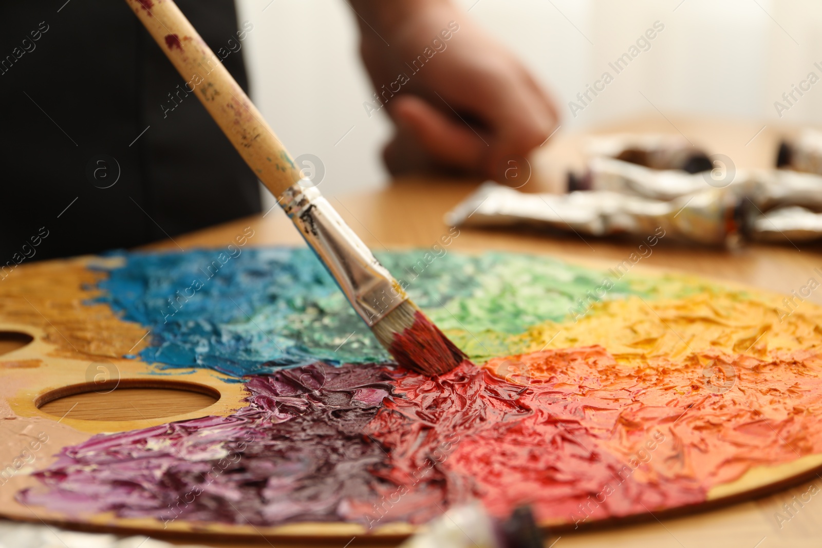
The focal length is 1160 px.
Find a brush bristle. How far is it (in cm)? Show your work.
Location: (417, 341)
Endpoints: (383, 318), (455, 366)
Apparent size = sqrt((455 - 383)**2 + (366 - 318)**2) = 87 px
True size ~ 1.9 cm
Depth = focal length * true size / apparent size = 1160 * 1.9 / 87 = 25.3 cm
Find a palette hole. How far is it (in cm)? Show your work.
Location: (127, 400)
Endpoints: (35, 403), (219, 395)
Apparent size = sqrt((219 - 35)**2 + (403 - 395)**2) = 184 px
True size ~ 4.1 cm
Depth = focal length * true size / apparent size = 1160 * 4.1 / 184 = 25.8 cm
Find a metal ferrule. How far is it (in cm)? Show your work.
Location: (342, 253)
Endpoints: (290, 187), (388, 312)
Apparent size = sqrt((388 - 290)**2 + (312 - 187)**2) = 159 px
True size ~ 3.5 cm
Depth = focal length * true size / apparent size = 1160 * 3.5 / 159 = 25.5 cm
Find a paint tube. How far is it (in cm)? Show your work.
Location: (603, 213)
Endpoints: (450, 211), (734, 219)
Apparent size = sqrt((734 - 450)**2 + (219 - 211)**2) = 284 px
True size ~ 9.1 cm
Depth = focal length * true size / apparent size = 1160 * 9.1 / 284 = 37.2 cm
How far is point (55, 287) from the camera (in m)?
0.319
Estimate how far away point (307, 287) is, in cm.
32.2
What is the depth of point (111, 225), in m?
0.374
